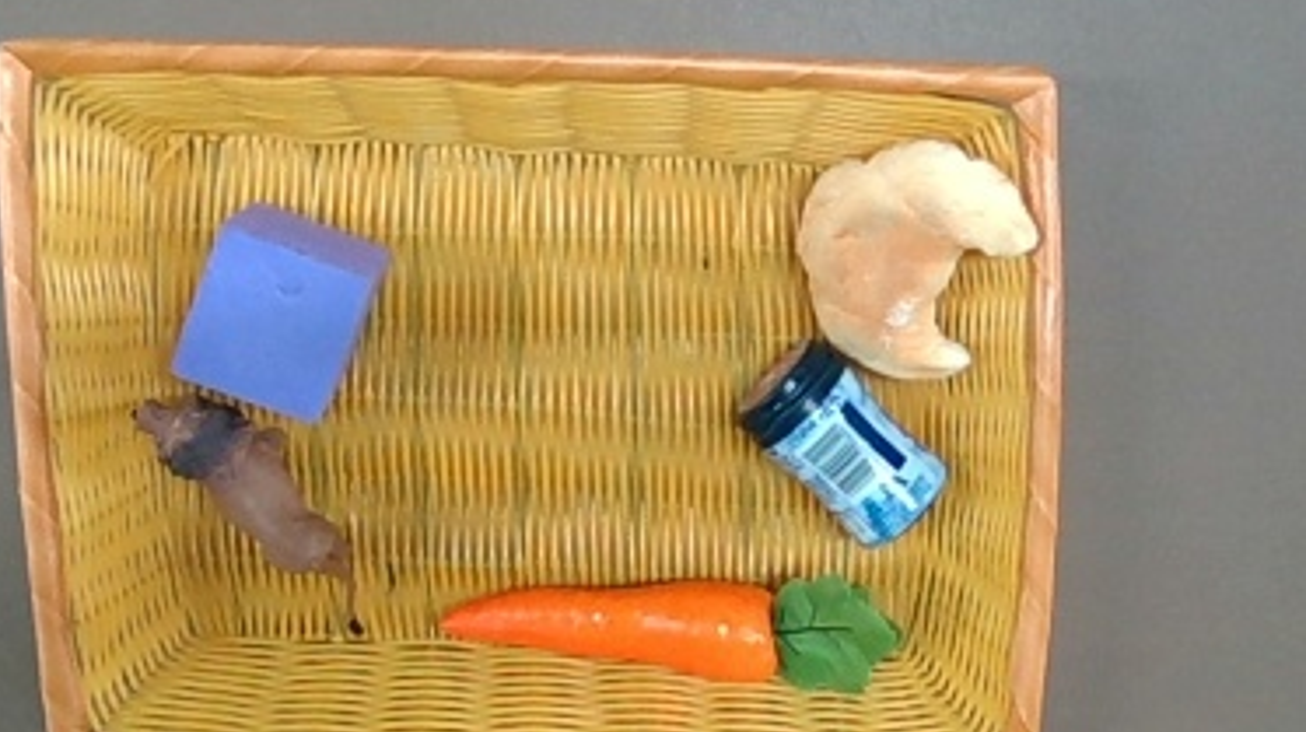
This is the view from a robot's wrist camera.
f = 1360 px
Q1. Is it a mistake to try to cover the purple block located at 285,288 with a cloth cut exactly to the outline of the yellow basket located at 582,215?
A1. no

Q2. To reach the purple block located at 285,288 from the image centre, should the gripper move away from or towards the image's right edge?
A2. away from

Q3. Nudging the purple block located at 285,288 so it sits further from the image's vertical centre line means moving it which way, left or right?
A3. left

